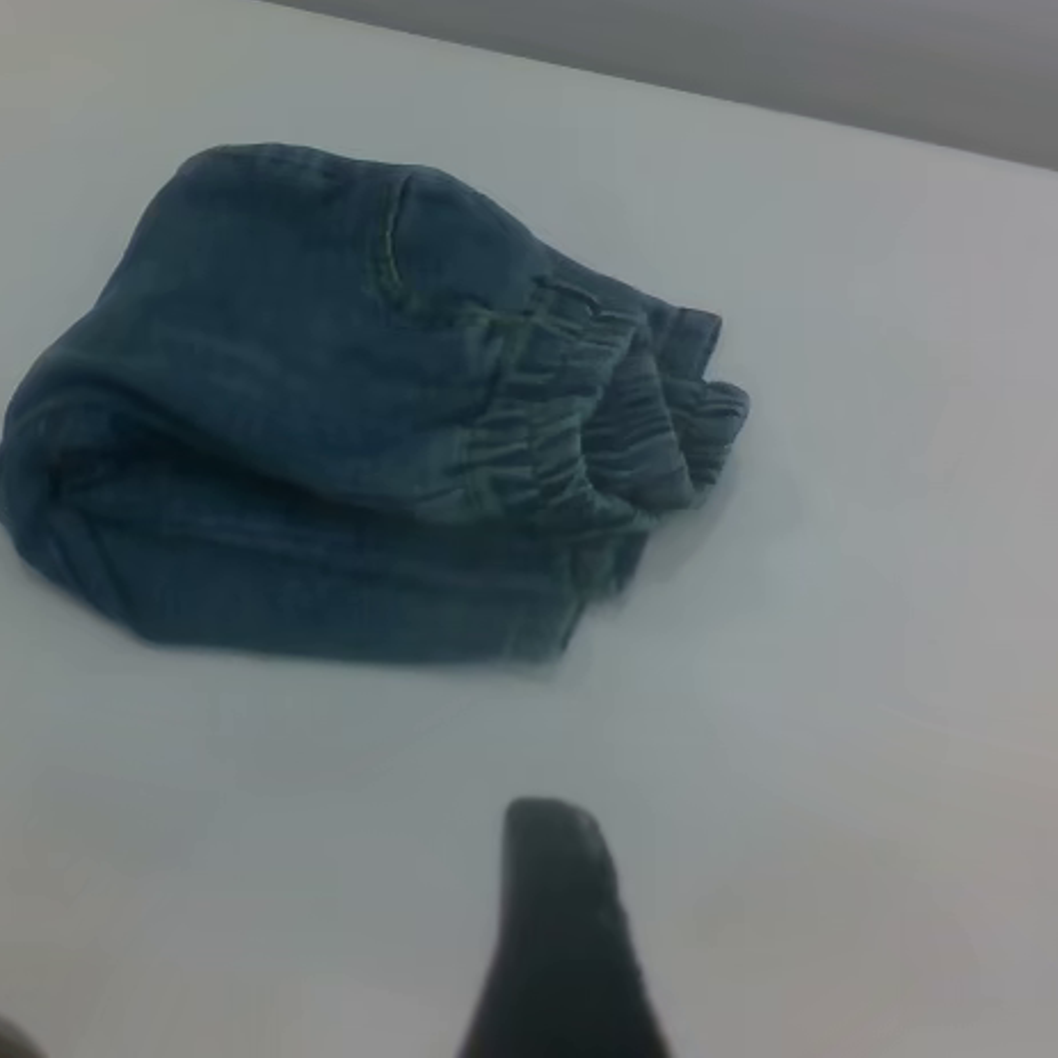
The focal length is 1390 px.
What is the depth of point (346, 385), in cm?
52.4
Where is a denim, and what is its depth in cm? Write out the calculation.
Pixel: (346, 419)
Endpoints: (97, 302), (627, 580)
Apparent span = √((627 − 97)² + (580 − 302)²) = 598 px
True span ≈ 24.1 cm
Depth = focal length × true span / apparent span = 1390 × 24.1 / 598 = 56.0 cm
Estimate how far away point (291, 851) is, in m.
0.468
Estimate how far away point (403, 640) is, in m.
0.508
